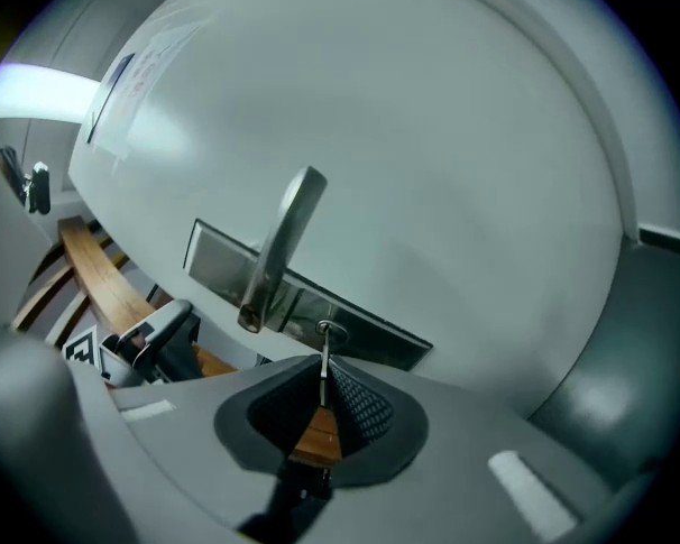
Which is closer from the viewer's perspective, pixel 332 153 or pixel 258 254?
pixel 332 153

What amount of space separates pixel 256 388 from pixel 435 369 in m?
0.231

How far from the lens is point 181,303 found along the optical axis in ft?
0.552

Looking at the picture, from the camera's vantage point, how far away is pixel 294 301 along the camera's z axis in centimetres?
17.5

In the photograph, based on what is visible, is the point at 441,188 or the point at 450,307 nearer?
the point at 441,188

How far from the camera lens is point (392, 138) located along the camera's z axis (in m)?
0.139

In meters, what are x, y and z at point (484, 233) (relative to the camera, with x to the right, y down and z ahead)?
(0.158, -0.042, 0.153)

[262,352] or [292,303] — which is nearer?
[292,303]

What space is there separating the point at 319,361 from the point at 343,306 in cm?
8.1

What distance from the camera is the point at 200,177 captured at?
0.148 metres

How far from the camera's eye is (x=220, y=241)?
0.527ft

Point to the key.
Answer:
(324,355)

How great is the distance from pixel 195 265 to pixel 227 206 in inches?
3.28

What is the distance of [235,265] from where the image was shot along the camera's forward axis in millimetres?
166

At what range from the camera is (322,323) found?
18.0 centimetres

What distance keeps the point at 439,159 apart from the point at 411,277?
12.6 cm

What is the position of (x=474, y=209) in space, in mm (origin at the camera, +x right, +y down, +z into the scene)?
(142, -66, 148)

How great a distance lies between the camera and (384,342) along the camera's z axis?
0.596 ft
